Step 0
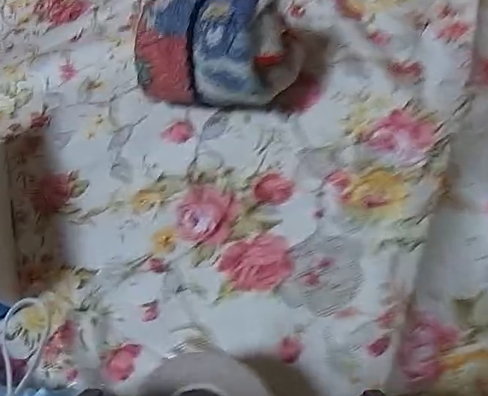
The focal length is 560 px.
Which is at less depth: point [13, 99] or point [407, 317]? point [407, 317]
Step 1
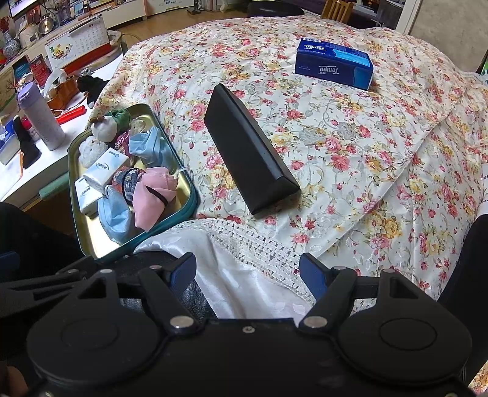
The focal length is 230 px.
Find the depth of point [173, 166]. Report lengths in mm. approximately 349 mm
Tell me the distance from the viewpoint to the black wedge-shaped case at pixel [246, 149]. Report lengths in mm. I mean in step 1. approximately 243 mm
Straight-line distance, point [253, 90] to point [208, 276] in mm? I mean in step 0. approximately 75 mm
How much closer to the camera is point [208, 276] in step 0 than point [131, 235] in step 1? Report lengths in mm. 72 mm
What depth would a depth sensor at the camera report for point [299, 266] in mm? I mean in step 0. approximately 200 mm
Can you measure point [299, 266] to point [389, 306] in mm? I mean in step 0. approximately 36 mm
